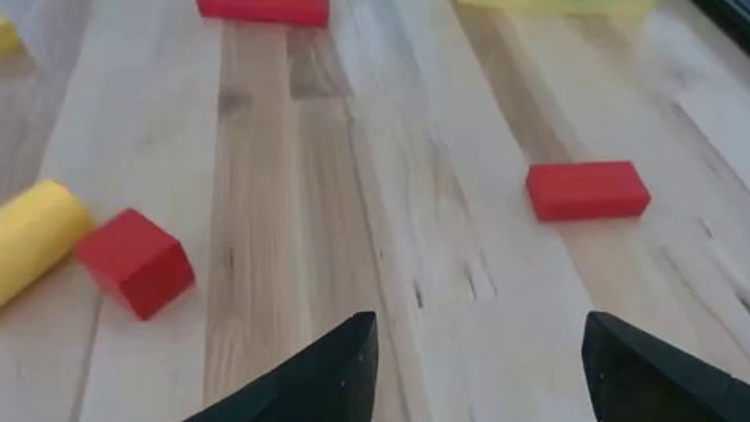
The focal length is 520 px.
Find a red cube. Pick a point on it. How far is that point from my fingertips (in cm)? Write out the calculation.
Where the fingertips would meet: at (485, 338), depth: about 10.9 cm
Red cube: at (136, 262), depth: about 20.3 cm
Ahead = object depth - fingertip depth = 20.3 - 10.9 = 9.4 cm
Right of the fingertips: about -12.9 cm
Down from the fingertips: about -1.4 cm
Straight-line distance = sqrt(ahead^2 + right^2 + down^2) = sqrt(9.4^2 + (-12.9)^2 + (-1.4)^2) = 16.0 cm
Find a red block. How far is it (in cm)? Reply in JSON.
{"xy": [586, 191], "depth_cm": 27.4}
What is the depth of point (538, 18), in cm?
42.1
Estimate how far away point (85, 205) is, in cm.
25.6
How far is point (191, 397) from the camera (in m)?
0.20
